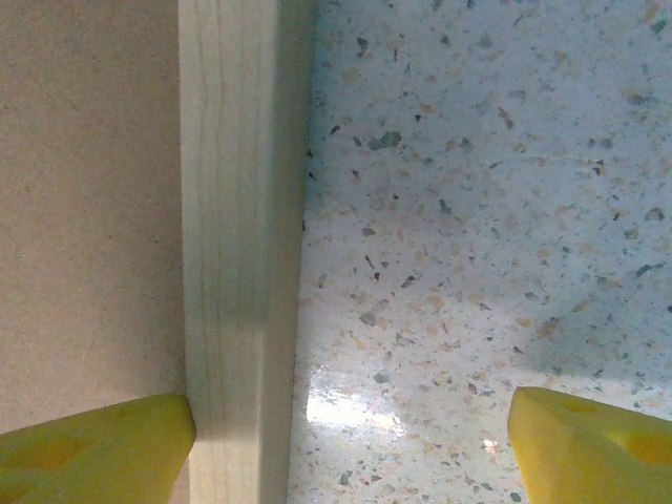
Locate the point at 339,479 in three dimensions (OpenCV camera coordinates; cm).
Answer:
(0.1, 6.6, 12.1)

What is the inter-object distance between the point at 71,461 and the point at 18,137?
8.8 centimetres

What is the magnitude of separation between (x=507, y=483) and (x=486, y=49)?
0.361 feet

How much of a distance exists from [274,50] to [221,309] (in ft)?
0.17

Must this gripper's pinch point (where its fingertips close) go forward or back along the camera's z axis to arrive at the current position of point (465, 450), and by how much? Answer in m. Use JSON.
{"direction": "forward", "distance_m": 0.018}

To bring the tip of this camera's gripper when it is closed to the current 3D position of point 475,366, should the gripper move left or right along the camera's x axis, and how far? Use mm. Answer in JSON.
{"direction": "right", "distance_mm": 34}

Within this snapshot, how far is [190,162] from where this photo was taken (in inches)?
3.09

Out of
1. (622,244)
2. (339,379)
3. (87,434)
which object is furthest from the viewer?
(339,379)

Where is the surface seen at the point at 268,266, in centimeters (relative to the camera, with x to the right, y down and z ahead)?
(-1.4, 0.2, 8.2)

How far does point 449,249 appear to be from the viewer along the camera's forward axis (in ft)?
0.32

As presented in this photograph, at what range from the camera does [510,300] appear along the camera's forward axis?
98mm

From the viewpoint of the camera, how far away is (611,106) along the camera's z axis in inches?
3.30

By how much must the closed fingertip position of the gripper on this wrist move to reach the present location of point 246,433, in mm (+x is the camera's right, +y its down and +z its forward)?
(-22, 6, 0)

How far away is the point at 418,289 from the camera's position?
0.333ft

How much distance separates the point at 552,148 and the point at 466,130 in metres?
0.02

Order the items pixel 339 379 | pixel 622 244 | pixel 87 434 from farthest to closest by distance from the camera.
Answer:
pixel 339 379, pixel 622 244, pixel 87 434

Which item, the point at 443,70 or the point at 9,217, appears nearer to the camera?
the point at 443,70

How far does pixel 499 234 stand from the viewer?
9.5 centimetres

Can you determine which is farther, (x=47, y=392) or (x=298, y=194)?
(x=47, y=392)

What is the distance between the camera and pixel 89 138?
0.341 ft

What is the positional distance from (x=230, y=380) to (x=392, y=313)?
1.65 inches

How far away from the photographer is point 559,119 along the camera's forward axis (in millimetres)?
86

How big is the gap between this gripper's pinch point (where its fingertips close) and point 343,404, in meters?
0.02

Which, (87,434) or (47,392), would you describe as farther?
(47,392)

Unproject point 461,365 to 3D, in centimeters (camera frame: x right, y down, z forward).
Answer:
(3.2, 2.8, 10.5)

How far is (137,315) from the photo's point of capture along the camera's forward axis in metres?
0.12

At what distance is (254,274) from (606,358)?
85mm
